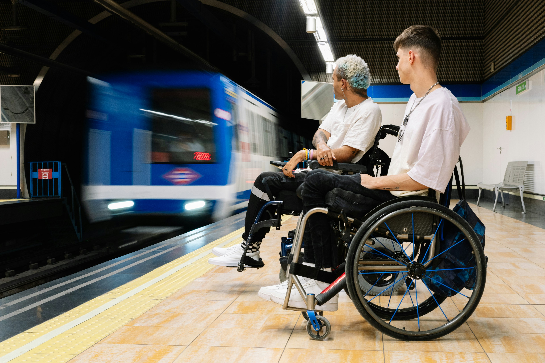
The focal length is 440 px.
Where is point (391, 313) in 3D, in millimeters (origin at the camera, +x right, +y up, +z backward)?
(576, -642, -2129)

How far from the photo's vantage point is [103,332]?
2.20 metres

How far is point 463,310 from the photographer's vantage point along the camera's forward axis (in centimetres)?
196

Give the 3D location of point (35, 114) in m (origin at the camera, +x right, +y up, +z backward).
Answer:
(-5.94, 1.69, -10.98)

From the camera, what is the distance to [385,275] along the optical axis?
2.55 meters

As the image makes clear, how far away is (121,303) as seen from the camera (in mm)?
2697

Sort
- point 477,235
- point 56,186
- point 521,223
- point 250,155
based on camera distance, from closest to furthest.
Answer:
1. point 477,235
2. point 521,223
3. point 250,155
4. point 56,186

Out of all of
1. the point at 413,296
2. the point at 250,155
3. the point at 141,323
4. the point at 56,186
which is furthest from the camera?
the point at 56,186

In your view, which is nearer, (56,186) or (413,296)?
(413,296)

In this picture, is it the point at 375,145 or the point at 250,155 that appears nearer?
the point at 375,145

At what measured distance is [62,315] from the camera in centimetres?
253

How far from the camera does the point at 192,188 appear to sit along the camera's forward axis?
6.88 meters

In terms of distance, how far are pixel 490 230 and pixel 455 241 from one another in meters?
4.35

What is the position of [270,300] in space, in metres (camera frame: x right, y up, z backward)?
(-0.01, -0.67, -2.47)

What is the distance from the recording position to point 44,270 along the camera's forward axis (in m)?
5.00

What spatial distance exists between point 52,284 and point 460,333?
2.82 meters

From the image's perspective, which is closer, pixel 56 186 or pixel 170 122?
pixel 170 122

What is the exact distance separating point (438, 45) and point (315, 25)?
5.65 meters

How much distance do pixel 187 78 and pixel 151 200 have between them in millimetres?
1967

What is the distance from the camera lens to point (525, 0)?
820cm

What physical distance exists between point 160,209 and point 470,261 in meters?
5.64

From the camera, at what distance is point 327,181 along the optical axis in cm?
203

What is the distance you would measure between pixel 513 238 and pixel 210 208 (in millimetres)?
4351
